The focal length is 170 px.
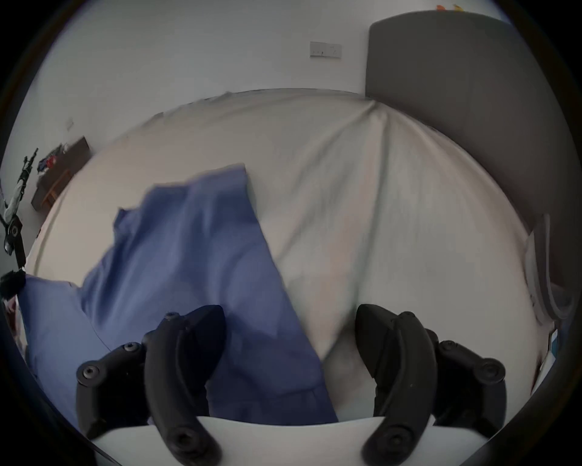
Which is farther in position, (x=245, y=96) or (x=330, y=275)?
(x=245, y=96)

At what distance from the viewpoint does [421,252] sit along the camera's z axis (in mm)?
114

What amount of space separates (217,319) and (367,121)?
433 mm

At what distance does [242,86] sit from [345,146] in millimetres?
946

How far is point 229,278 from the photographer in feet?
0.293

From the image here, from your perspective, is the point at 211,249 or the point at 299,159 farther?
the point at 299,159

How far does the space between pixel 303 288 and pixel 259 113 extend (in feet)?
1.378

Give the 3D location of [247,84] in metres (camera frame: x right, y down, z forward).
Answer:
(-0.249, -0.846, 0.721)

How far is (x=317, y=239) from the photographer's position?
0.412 ft

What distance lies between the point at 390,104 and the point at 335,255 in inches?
32.92

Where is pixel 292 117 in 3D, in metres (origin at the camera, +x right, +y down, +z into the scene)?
(0.004, -0.244, 0.312)

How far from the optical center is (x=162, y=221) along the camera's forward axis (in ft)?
0.370

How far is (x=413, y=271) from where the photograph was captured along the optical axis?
10.5 centimetres

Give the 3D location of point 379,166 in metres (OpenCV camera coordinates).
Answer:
(0.111, -0.084, 0.188)

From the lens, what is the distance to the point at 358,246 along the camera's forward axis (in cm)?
12.0

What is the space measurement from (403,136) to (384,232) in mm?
289

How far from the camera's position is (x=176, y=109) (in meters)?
0.702

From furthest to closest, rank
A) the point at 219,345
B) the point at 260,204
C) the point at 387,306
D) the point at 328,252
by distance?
1. the point at 260,204
2. the point at 328,252
3. the point at 387,306
4. the point at 219,345

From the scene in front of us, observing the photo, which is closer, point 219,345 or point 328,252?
point 219,345

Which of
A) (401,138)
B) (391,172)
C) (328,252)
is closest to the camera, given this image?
(328,252)

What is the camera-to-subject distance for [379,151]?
0.214 metres

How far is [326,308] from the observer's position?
0.313 ft

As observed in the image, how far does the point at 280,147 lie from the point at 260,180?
0.079 m
